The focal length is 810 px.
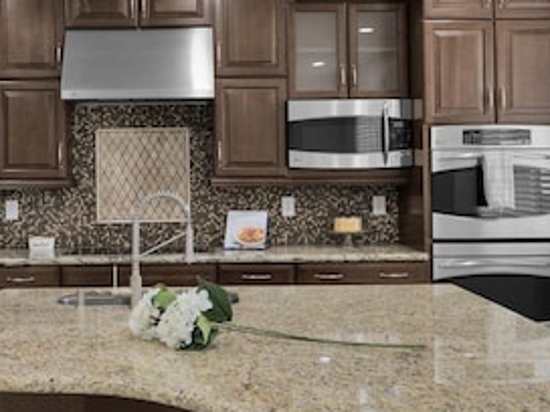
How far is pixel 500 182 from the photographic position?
182 inches

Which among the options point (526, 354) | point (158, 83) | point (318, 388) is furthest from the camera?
point (158, 83)

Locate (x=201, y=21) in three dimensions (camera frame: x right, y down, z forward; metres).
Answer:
(-0.44, -1.09, 4.67)

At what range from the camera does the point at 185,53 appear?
4.61 m

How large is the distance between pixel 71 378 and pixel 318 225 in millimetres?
3403

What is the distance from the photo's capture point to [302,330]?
95.5 inches

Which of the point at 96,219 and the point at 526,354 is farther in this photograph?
the point at 96,219

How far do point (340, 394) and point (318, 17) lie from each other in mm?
3438

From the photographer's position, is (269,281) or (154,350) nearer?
(154,350)

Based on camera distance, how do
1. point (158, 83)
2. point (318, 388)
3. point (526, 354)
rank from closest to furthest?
point (318, 388) < point (526, 354) < point (158, 83)

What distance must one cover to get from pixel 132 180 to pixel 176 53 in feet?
2.96

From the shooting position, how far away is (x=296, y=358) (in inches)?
81.3

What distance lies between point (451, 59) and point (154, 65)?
167 centimetres

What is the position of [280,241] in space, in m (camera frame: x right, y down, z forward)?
(0.02, 0.22, 5.15)

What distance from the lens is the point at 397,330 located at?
2.43m

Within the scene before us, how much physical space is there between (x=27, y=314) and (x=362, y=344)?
111cm

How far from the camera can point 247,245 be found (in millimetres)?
4927

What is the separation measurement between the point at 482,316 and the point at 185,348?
3.42 ft

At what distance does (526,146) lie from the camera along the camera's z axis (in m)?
4.65

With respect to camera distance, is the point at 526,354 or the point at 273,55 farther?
the point at 273,55

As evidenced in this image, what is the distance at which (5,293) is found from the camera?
9.94 ft

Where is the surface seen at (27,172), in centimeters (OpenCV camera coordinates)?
(-148, -20, 468)

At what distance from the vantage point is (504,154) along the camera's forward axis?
4.63 m
